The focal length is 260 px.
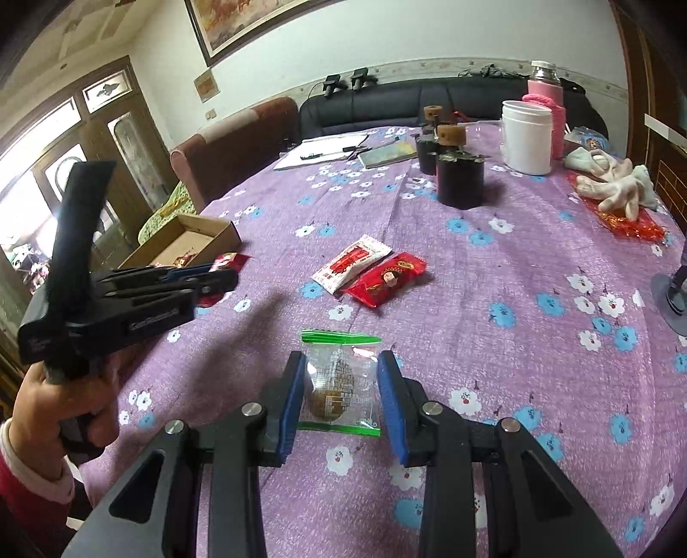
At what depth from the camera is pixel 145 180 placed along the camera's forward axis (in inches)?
92.25

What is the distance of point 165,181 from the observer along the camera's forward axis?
2585 millimetres

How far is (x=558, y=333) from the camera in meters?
0.142

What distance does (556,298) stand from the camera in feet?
0.526

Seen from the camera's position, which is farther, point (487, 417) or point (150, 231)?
point (150, 231)

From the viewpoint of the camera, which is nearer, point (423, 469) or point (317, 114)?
point (423, 469)

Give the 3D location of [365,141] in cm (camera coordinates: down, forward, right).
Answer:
(-35.1, 55.6, 5.5)

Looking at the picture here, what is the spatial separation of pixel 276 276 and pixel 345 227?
0.097 metres

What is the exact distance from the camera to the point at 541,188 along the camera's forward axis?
0.260m

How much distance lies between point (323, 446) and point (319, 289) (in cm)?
13.8

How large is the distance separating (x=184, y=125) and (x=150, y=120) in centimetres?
63.8

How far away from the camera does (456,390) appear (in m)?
0.144

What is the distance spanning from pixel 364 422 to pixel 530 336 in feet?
0.441

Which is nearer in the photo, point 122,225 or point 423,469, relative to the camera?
point 423,469

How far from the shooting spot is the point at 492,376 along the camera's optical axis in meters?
0.142

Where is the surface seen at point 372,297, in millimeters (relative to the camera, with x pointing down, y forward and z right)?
(6, 204, 24)

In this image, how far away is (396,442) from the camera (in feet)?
0.229

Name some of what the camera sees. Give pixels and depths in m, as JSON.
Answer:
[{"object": "box", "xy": [189, 238], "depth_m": 0.405}]
